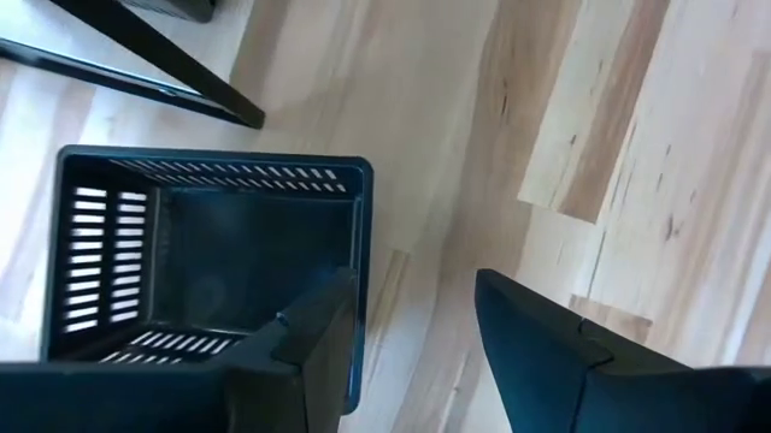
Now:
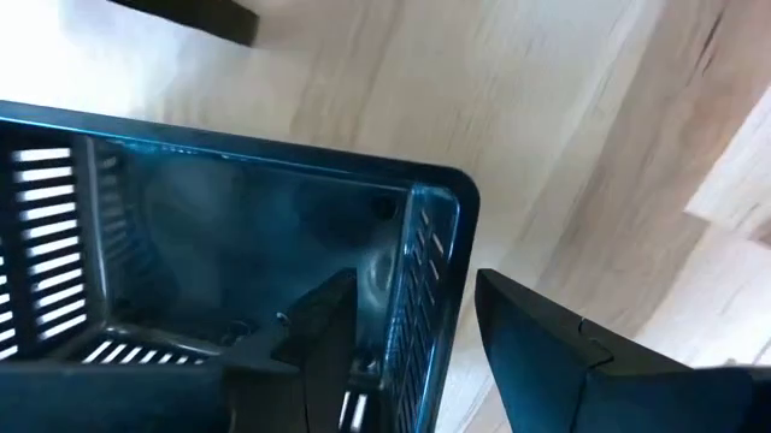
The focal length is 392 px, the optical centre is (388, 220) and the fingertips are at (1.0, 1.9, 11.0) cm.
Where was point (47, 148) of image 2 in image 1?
[133, 192]
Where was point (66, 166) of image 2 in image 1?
[142, 205]
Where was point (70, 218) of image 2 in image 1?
[138, 239]
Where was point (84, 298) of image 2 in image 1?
[138, 299]
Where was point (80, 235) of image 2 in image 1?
[142, 252]
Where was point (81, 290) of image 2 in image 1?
[137, 292]
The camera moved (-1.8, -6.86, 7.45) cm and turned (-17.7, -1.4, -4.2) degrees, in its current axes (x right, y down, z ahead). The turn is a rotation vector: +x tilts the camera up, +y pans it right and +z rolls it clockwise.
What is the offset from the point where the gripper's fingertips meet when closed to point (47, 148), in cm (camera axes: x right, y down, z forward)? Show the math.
In image 1: (133, 192)
Lens distortion: small
With the camera's turn undone = (133, 192) rotated by (17.7, 1.4, 4.2) degrees = (134, 45)
Shift in y = 45 − 148 = -103 px
Pixels from centre = 45 − 220 = -175 px
Depth = (focal length × move down − pixels from centre × move ahead) / shift = (392 × (-6.86) − (-175) × 7.45) / (-103) = (-2689.12 − (-1303.75)) / (-103) = -1385.37 / (-103) = 13.5 cm
Right of the camera ≈ -11.9 cm
Down from the camera ≈ -2.5 cm
From the fingertips = (right, down, depth) − fingertips = (-11.9, -2.5, 13.5) − (1.0, 1.9, 11.0) = (-12.9, -4.4, 2.5) cm
Between the fingers? no
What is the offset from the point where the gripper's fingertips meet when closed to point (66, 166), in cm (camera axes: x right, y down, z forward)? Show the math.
In image 1: (142, 205)
Lens distortion: small
With the camera's turn undone = (142, 205) rotated by (17.7, 1.4, 4.2) degrees = (145, 60)
Shift in y = 60 − 166 = -106 px
Pixels from centre = 60 − 220 = -160 px
Depth = (focal length × move down − pixels from centre × move ahead) / shift = (392 × (-6.86) − (-160) × 7.45) / (-106) = (-2689.12 − (-1192)) / (-106) = -1497.12 / (-106) = 14.1 cm
Right of the camera = (x − centre x) × depth / focal length = (66 − 388) × 14.1 / 392 = -11.6 cm
Down from the camera = (y − centre y) × depth / focal length = (166 − 220) × 14.1 / 392 = -1.9 cm
From the fingertips = (right, down, depth) − fingertips = (-11.6, -1.9, 14.1) − (1.0, 1.9, 11.0) = (-12.6, -3.8, 3.1) cm
Between the fingers? no
